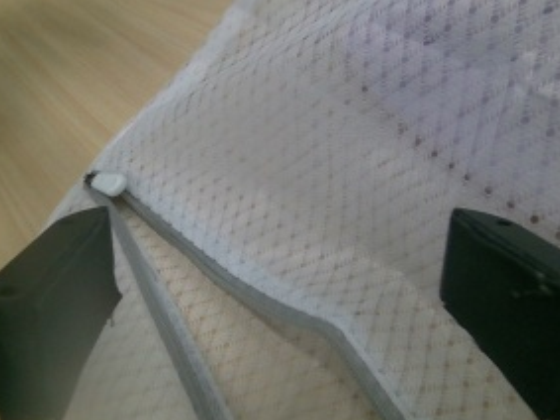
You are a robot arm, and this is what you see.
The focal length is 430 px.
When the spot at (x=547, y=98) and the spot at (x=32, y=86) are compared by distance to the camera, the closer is the spot at (x=547, y=98).
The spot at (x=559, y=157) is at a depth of 6 inches.
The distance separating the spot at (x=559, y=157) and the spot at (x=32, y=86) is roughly 10 inches.
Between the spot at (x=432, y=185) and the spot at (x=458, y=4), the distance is 3 inches.
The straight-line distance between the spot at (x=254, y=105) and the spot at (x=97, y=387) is 5 inches.
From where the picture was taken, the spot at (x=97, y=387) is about 6 inches away.
